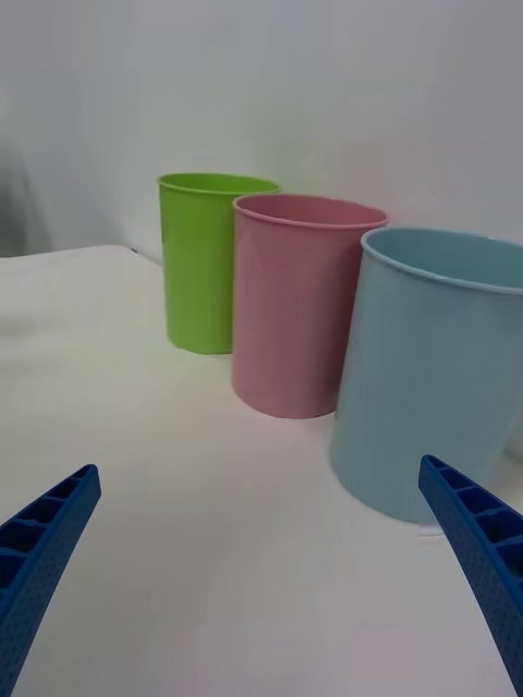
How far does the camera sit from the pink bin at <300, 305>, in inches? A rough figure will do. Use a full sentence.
The distance between the lens and the pink bin at <300, 305> is 17 in.
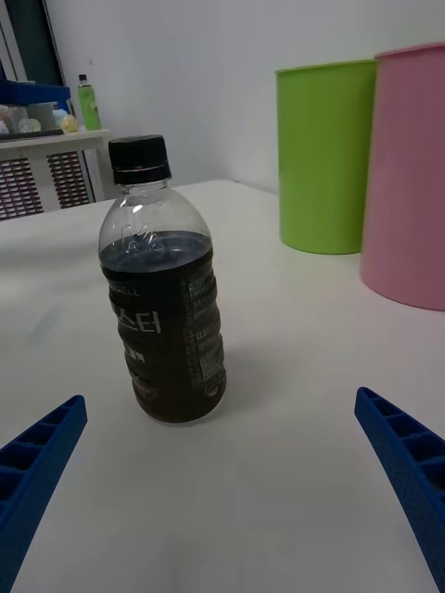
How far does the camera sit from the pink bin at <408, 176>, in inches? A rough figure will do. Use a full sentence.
The distance between the lens and the pink bin at <408, 176> is 12 in.
